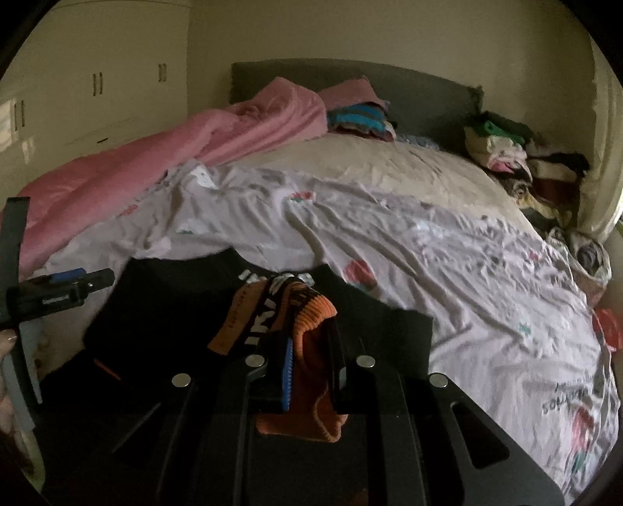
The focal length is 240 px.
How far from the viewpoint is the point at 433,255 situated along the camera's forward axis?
1.198 feet

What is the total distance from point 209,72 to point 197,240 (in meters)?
2.511

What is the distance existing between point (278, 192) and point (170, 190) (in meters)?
0.318

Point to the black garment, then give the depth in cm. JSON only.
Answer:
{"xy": [164, 311], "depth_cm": 22.9}

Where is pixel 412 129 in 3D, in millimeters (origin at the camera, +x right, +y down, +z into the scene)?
(776, -944, 1499)

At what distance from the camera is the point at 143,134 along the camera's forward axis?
5.526 ft

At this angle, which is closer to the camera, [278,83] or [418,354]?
[418,354]

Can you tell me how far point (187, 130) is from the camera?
64.3 cm

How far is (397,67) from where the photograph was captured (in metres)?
1.347

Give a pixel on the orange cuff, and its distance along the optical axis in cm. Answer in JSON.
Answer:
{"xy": [312, 323], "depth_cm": 10.7}

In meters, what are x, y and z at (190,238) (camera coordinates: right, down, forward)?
(-0.188, -0.027, 0.346)

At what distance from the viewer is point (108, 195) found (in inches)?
16.54

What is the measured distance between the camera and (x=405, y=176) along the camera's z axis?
75.9 cm

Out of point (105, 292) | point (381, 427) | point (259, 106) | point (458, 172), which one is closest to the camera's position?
point (381, 427)

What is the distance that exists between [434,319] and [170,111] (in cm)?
282.9

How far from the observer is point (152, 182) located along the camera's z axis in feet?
1.760

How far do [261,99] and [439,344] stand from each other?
1.368m

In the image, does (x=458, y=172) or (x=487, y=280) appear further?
(x=458, y=172)

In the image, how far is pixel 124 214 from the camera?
0.458m
